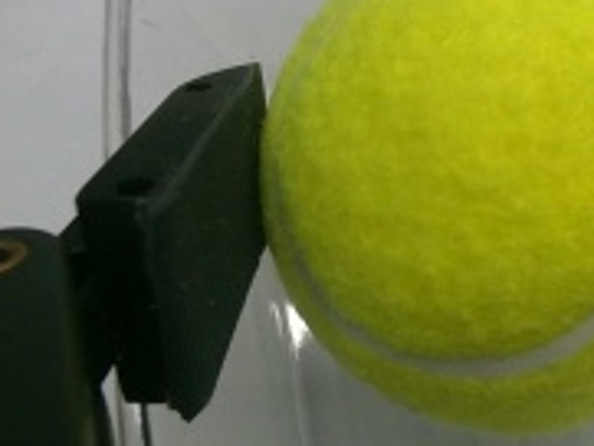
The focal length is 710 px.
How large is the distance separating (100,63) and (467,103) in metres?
0.15

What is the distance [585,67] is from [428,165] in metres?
0.02

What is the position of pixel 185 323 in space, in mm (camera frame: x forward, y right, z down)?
(82, -11, 11)

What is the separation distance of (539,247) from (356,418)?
98 millimetres

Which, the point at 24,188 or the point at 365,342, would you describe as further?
the point at 24,188

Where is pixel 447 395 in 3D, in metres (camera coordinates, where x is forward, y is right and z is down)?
(0.074, 0.016, 0.018)

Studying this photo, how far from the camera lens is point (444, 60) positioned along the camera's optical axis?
0.214 ft

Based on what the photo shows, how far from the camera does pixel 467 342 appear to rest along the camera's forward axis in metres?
0.07

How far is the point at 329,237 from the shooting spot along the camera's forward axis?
0.235ft

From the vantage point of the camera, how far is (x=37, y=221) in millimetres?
187

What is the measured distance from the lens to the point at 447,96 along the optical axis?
2.53 inches

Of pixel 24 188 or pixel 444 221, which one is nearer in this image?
pixel 444 221

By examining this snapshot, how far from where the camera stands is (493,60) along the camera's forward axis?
63mm

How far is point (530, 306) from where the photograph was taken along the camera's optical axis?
6.4 centimetres

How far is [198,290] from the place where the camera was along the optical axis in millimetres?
84

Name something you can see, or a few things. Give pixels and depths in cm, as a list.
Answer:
- yellow-green tennis ball (507, 178): 6.2 cm
